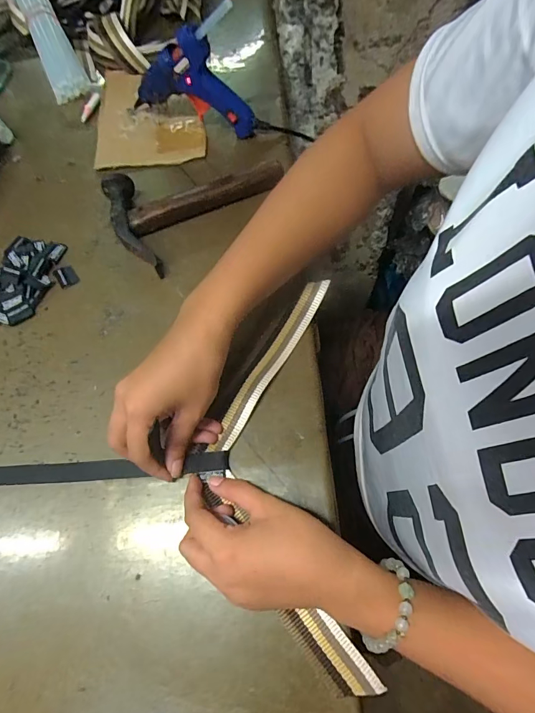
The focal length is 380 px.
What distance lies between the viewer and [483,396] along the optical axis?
192mm

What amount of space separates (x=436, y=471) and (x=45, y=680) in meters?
0.308

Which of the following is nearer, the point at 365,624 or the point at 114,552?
the point at 365,624

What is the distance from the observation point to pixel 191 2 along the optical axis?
57.9 cm

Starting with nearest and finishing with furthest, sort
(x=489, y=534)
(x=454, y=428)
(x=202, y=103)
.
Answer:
(x=489, y=534)
(x=454, y=428)
(x=202, y=103)

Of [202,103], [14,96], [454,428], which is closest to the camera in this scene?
[454,428]

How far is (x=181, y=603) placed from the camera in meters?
0.270

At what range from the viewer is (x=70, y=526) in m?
0.299

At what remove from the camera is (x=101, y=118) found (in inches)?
19.59

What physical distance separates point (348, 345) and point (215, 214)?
226 mm

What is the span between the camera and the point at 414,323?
23.2 centimetres

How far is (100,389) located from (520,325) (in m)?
0.323

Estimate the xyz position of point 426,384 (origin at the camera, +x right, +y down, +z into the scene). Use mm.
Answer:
(93, 19, 222)

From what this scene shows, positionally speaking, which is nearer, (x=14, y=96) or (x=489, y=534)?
(x=489, y=534)

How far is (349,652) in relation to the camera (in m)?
0.247

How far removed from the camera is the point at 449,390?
0.208 meters

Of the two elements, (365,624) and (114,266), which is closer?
(365,624)

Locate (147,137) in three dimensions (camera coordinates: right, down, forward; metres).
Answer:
(-0.140, -0.251, 0.483)

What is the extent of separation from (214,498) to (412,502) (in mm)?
149

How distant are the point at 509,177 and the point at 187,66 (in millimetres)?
370

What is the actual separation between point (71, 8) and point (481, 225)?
67.8cm

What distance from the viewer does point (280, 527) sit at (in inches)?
9.61

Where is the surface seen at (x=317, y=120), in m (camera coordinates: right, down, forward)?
(0.072, -0.328, 0.584)
